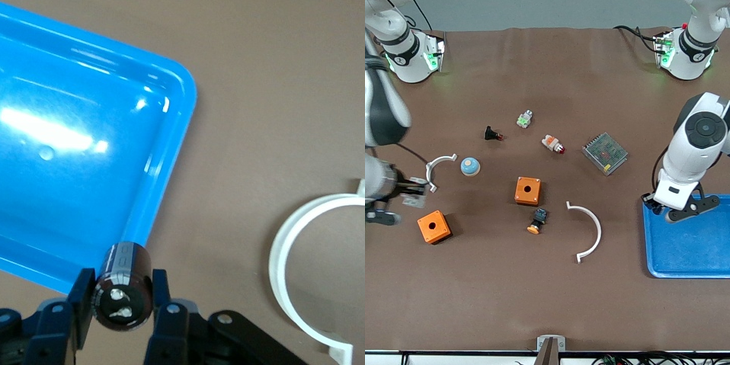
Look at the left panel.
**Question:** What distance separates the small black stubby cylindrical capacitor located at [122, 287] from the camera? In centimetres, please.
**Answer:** 14

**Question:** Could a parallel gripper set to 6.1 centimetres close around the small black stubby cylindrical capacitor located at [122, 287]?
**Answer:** Yes

